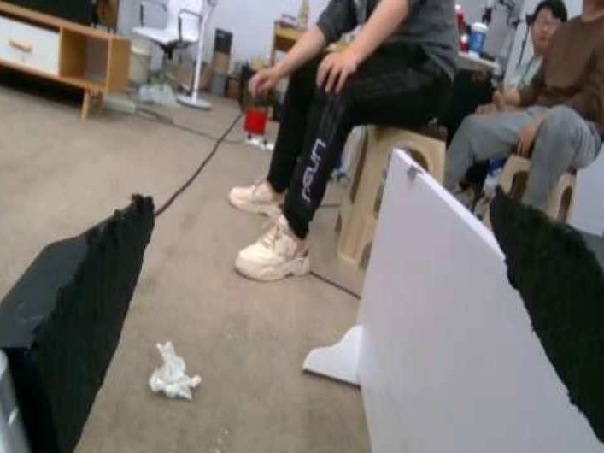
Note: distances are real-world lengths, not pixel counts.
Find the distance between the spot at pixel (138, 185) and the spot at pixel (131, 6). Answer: Roughly 4.28 meters in a straight line.
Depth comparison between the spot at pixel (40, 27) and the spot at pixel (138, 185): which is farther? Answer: The spot at pixel (40, 27) sits farther back.
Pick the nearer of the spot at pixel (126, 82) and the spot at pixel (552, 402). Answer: The spot at pixel (552, 402), I think.
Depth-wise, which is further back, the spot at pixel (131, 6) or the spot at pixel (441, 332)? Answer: My answer is the spot at pixel (131, 6).
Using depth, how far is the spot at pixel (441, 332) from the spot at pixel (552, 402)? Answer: Straight line: 0.23 meters.
